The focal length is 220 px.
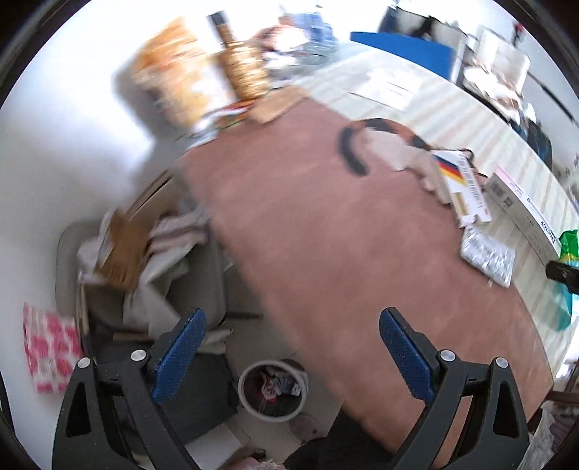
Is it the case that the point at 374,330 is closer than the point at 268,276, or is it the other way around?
the point at 374,330

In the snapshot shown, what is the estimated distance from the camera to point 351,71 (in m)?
0.428

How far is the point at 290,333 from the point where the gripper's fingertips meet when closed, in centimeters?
16.2

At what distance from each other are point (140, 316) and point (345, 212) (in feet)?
2.178

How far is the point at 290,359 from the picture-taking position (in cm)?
86.0

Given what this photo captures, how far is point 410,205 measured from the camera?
29.2 cm

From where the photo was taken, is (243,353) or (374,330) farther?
(243,353)

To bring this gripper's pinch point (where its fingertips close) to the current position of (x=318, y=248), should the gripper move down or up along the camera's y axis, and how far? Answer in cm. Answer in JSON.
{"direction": "up", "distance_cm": 3.0}

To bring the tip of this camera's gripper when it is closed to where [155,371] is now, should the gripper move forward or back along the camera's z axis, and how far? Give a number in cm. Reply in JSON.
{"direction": "back", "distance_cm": 7.2}

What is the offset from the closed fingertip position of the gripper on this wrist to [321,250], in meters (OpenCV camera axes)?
(0.041, -0.028, 0.169)

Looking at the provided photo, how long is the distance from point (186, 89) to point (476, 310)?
640 millimetres

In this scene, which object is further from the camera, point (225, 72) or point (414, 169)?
point (225, 72)

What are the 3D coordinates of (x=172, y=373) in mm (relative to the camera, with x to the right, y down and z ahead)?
(-48, 51, 69)

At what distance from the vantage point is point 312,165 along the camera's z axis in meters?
0.348

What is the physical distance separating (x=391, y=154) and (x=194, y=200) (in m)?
0.674

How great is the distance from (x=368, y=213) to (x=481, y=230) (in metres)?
0.190

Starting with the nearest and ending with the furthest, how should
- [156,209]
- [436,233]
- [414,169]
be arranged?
1. [436,233]
2. [414,169]
3. [156,209]

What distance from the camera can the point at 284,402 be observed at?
0.707 metres

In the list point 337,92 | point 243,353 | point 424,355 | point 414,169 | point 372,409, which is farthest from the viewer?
point 243,353

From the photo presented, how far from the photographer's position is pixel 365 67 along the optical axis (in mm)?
427

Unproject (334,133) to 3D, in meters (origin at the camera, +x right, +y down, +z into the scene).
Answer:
(0.079, -0.204, 0.363)

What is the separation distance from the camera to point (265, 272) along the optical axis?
30.7cm

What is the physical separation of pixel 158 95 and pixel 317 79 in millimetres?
382

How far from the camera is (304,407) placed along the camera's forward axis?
0.815m

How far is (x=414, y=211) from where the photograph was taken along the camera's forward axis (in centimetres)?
28.7

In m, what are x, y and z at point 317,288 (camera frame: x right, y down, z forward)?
(0.034, 0.056, 0.284)

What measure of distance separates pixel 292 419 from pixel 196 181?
1.009 meters
